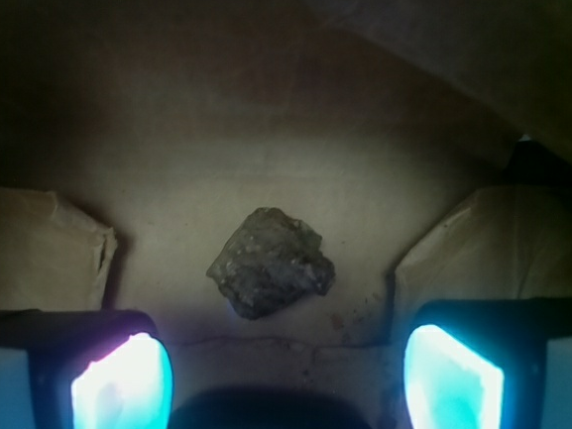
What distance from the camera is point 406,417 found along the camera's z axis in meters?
0.120

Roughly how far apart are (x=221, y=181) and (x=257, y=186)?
0.013 m

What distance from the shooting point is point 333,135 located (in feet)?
0.368

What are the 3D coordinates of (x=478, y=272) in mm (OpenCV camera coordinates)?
(70, 21, 119)

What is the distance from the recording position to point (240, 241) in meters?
0.093

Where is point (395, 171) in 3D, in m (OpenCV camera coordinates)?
(0.039, -0.015, 0.117)

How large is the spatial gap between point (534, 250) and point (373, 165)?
6.7 centimetres

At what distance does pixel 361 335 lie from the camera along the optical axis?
120 mm

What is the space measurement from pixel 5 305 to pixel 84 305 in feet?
0.097

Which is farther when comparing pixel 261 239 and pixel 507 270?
pixel 507 270

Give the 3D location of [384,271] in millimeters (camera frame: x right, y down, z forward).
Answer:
(36, 21, 120)

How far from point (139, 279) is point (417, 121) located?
0.110 meters

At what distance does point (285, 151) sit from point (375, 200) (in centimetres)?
3.7

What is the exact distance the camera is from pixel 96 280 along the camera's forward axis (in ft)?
0.341

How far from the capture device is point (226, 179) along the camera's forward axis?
0.372ft

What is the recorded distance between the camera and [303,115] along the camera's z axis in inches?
4.27

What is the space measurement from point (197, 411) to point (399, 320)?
79 millimetres

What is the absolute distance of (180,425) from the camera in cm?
10.4

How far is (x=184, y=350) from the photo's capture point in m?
0.112
